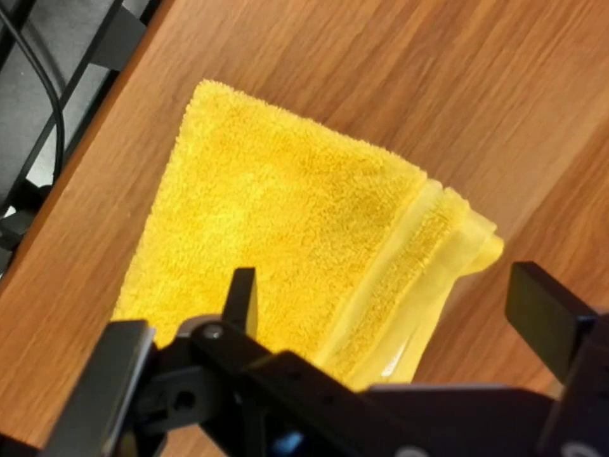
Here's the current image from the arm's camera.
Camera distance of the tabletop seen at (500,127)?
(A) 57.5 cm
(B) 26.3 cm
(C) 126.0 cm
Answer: (B)
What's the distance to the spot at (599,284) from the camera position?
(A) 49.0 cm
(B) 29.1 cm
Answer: (B)
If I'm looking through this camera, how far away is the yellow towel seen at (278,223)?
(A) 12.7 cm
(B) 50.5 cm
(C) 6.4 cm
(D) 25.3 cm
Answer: (D)
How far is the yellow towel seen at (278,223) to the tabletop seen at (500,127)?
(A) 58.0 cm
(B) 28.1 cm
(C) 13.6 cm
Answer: (C)
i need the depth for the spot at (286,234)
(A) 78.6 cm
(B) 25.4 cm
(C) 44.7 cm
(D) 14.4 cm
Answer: (B)
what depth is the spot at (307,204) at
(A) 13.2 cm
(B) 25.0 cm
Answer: (B)
